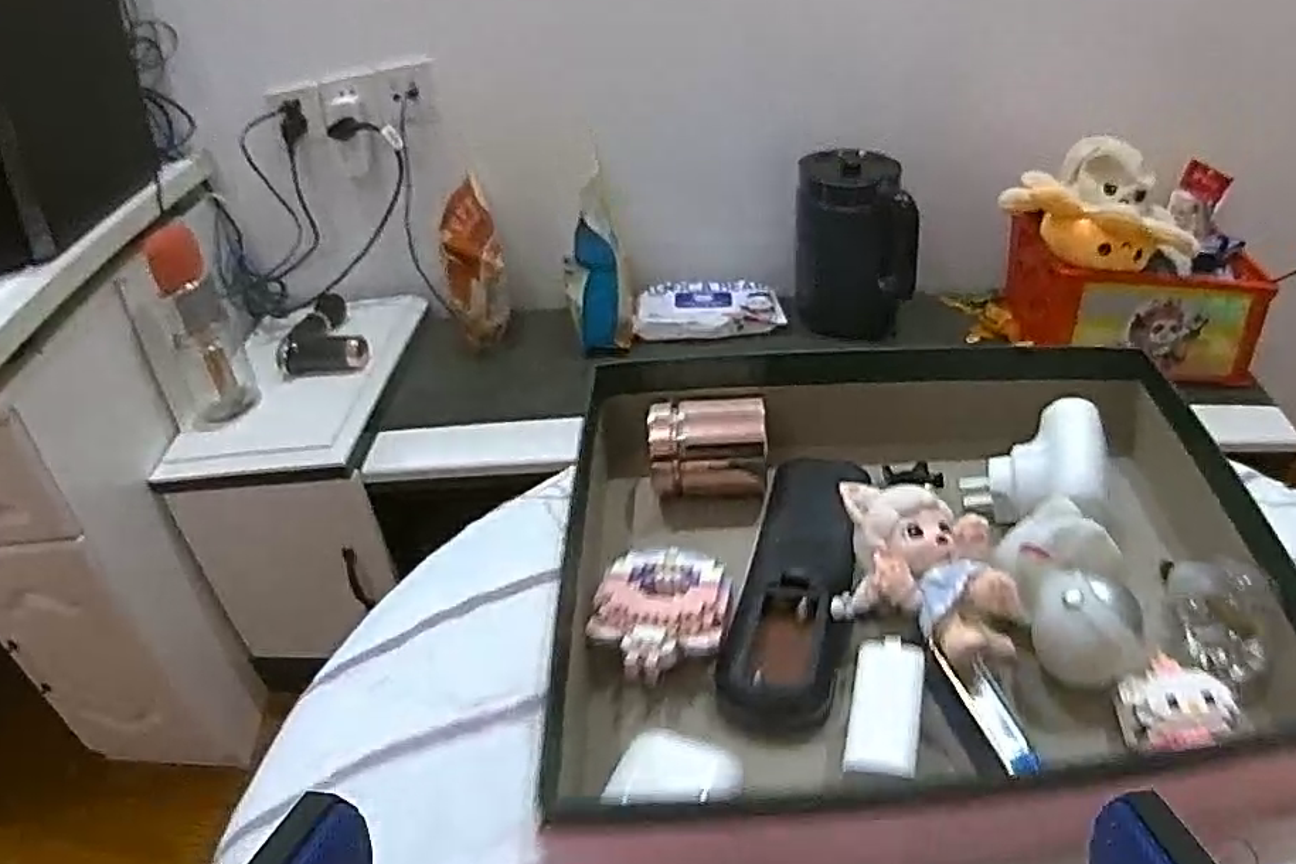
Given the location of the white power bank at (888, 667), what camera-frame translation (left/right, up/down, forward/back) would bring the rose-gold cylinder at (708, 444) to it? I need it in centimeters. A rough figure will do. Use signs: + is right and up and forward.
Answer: (+6, -9, -10)
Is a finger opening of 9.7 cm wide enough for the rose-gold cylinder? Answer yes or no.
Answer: Yes
